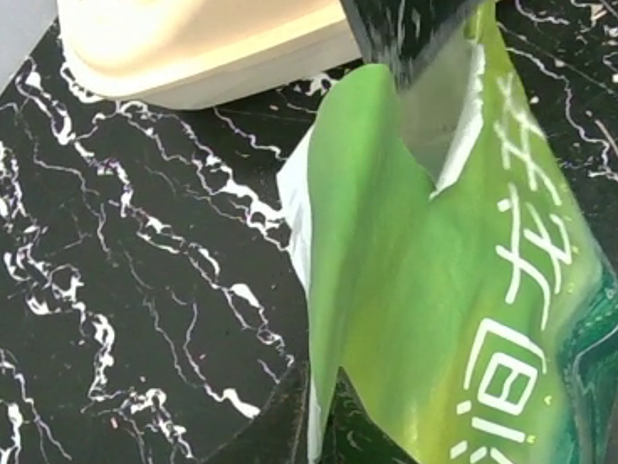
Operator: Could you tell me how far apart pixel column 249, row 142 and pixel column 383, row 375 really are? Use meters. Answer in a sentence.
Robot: Going straight from pixel column 249, row 142 to pixel column 383, row 375 covers 0.36 meters.
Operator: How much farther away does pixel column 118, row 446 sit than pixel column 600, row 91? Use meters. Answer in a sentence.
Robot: The depth of pixel column 118, row 446 minus the depth of pixel column 600, row 91 comes out to 0.08 meters.
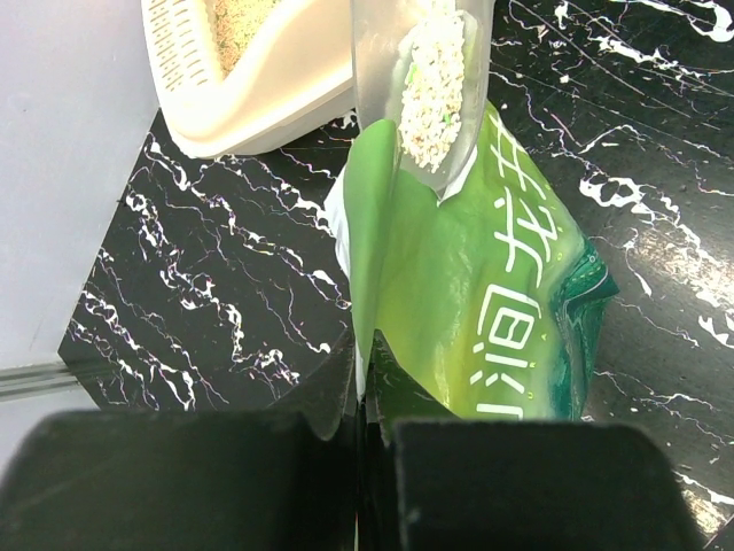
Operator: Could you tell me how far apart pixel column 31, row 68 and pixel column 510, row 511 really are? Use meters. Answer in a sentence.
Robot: Going straight from pixel column 31, row 68 to pixel column 510, row 511 covers 0.61 meters.
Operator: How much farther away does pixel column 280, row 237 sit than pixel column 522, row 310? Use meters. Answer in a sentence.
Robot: The depth of pixel column 280, row 237 minus the depth of pixel column 522, row 310 comes out to 0.29 meters.
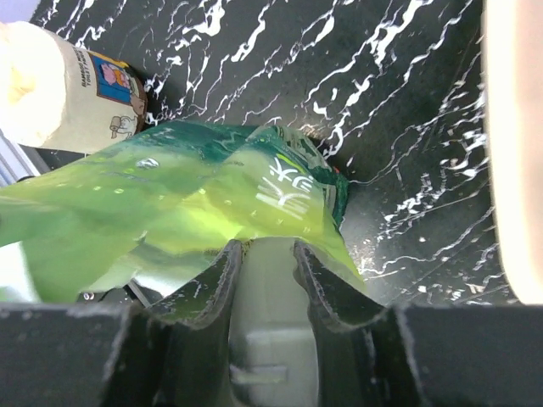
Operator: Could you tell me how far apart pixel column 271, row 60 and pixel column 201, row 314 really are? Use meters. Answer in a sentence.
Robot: Going straight from pixel column 271, row 60 to pixel column 201, row 314 covers 0.33 meters.
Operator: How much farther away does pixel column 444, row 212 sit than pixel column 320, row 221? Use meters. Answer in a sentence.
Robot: The depth of pixel column 444, row 212 minus the depth of pixel column 320, row 221 comes out to 0.13 meters.
